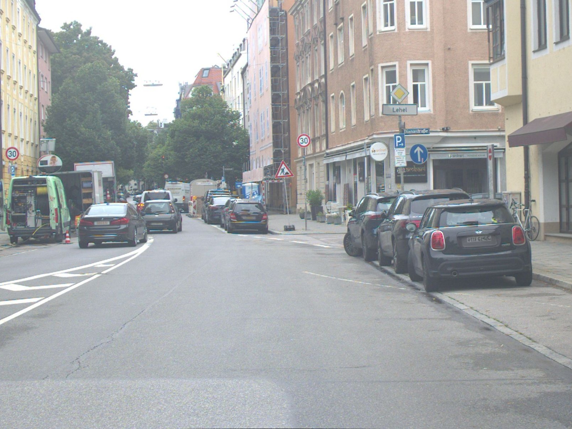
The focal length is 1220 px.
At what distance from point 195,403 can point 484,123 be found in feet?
144

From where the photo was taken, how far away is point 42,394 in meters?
9.78

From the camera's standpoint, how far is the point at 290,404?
9262 millimetres

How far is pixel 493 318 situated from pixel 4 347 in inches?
250

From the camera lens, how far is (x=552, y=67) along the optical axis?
32583mm

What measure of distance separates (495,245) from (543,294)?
1137 millimetres

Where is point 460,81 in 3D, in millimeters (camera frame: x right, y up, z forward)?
(7384, 5582, 51846)

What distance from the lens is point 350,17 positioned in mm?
64895

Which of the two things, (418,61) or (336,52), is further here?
(336,52)

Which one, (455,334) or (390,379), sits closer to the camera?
(390,379)

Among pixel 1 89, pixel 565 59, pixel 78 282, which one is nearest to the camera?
pixel 78 282

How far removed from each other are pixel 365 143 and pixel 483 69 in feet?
31.1

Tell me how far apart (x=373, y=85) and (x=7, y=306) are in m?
41.8

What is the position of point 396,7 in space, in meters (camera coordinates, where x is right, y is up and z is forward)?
(4.67, 8.72, 51.97)

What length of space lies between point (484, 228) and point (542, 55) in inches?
602

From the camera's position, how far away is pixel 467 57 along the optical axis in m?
51.9

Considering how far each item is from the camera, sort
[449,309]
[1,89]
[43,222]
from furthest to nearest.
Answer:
[1,89] → [43,222] → [449,309]

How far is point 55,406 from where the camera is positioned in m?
9.21

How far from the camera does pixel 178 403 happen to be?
9.28 metres

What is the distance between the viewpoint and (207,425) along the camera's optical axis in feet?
27.7

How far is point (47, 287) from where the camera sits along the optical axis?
70.4 feet

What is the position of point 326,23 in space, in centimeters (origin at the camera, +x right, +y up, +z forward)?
(244, 1154, 7446)

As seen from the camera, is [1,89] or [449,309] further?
[1,89]
